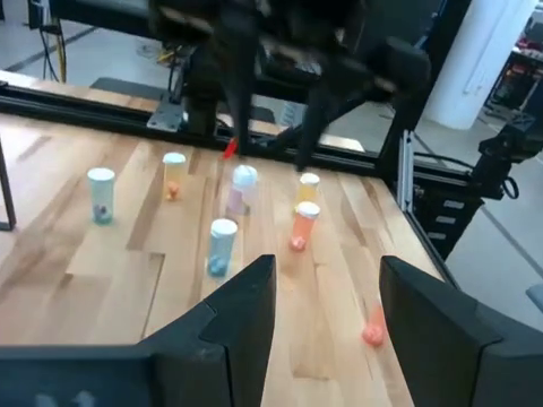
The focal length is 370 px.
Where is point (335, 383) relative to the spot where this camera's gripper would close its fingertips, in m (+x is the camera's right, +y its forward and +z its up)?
(0.040, 0.216, -0.143)

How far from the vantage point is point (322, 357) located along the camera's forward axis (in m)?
0.34

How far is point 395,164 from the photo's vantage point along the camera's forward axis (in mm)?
674

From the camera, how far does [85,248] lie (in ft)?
1.31

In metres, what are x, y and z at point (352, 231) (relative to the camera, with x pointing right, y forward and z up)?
(0.120, 0.534, -0.041)

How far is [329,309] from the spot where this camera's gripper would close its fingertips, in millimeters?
310

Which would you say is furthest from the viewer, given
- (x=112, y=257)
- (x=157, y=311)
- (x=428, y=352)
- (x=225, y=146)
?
(x=225, y=146)

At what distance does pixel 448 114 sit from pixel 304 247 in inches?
170.10

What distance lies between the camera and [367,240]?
1.712 ft

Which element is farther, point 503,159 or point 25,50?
point 25,50

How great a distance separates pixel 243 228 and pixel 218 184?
10.5 cm

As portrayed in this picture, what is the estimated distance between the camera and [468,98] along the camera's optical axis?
4.00 m

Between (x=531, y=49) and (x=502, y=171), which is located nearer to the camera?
(x=502, y=171)

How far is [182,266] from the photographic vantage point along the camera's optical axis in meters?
0.41

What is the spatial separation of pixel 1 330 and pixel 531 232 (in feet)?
10.12

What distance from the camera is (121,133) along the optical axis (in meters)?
0.62

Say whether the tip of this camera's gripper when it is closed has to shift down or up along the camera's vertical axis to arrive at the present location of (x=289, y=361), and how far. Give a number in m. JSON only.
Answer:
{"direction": "down", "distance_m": 0.126}

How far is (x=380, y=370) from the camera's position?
34.5 centimetres

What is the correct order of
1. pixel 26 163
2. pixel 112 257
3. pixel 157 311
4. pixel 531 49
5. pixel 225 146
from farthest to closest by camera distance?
pixel 531 49, pixel 225 146, pixel 26 163, pixel 112 257, pixel 157 311

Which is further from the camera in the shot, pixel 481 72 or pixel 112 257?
pixel 481 72

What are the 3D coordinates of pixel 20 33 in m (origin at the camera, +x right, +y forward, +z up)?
(-2.286, 3.497, 1.558)

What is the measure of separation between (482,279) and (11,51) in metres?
3.83

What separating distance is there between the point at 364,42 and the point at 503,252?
2.48 meters

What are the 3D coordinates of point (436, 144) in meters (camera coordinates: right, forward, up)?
(1.690, 3.646, 0.609)

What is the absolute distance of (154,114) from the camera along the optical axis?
664mm

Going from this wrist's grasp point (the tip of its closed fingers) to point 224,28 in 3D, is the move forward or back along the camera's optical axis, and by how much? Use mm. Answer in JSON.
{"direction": "forward", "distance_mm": 104}

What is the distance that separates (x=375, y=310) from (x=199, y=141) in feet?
1.33
